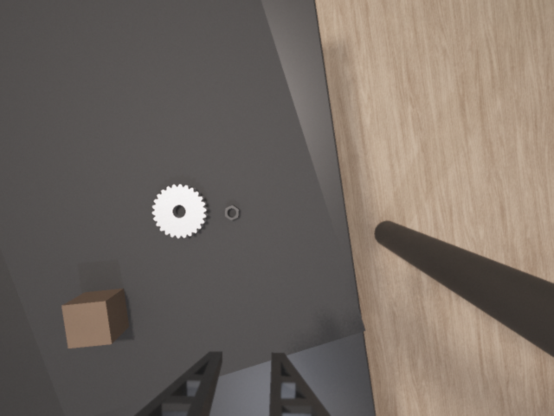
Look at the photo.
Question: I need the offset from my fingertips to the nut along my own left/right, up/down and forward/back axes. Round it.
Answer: 0.04 m left, then 0.02 m up, then 0.23 m forward

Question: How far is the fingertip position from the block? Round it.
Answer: 0.26 m

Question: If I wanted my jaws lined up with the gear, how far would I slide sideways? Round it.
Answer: 0.09 m left

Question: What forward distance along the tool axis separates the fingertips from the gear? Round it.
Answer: 0.22 m

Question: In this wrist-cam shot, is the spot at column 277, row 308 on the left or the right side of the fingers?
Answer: right

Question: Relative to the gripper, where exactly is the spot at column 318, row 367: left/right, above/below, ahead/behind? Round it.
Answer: 0.05 m right, then 0.14 m down, then 0.23 m forward

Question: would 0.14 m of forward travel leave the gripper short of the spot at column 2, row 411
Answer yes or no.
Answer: yes

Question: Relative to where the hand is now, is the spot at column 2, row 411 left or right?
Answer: left

